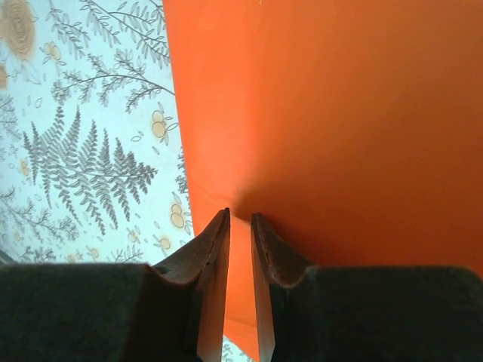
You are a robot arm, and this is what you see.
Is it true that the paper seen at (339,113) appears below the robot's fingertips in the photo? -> No.
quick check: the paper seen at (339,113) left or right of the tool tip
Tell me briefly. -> Right, that's it.
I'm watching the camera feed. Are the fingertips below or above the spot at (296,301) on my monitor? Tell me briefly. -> The fingertips appear above the spot at (296,301) in the camera image.
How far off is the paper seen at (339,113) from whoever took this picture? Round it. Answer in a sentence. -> I'd say 12 cm.
